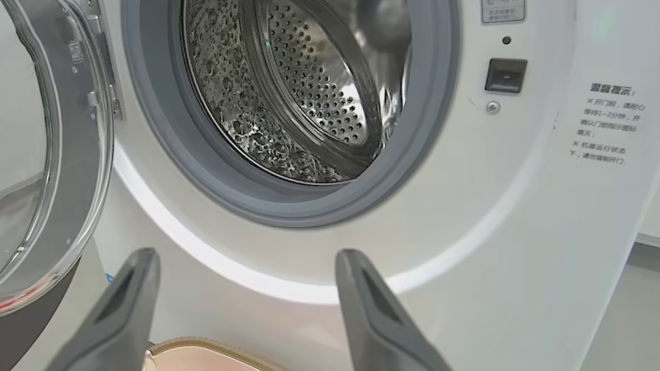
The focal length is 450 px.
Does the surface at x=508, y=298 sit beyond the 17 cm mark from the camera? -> Yes
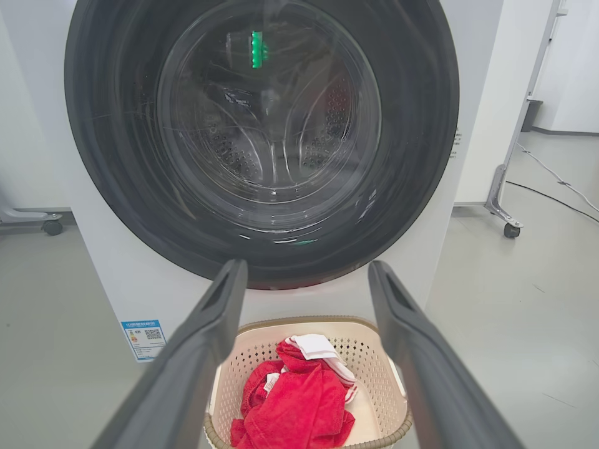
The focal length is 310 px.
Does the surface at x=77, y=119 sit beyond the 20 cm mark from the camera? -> Yes
